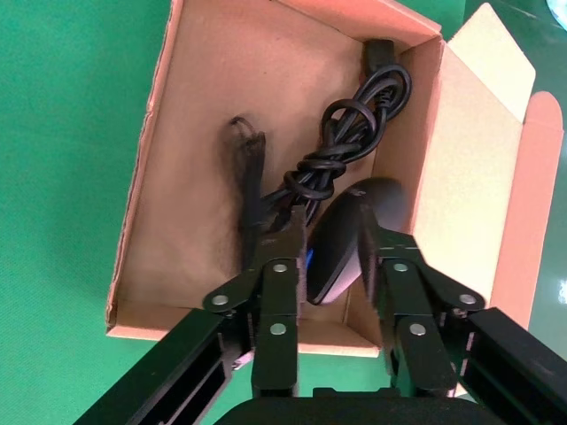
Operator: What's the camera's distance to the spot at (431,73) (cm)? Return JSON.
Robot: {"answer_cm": 28.5}
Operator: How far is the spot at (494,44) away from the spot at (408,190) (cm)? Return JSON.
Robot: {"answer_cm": 15.5}
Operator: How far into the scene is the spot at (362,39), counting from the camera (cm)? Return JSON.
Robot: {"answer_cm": 30.6}
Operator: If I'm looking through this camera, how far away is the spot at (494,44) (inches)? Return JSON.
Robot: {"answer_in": 12.3}
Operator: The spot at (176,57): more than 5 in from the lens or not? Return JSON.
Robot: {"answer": true}
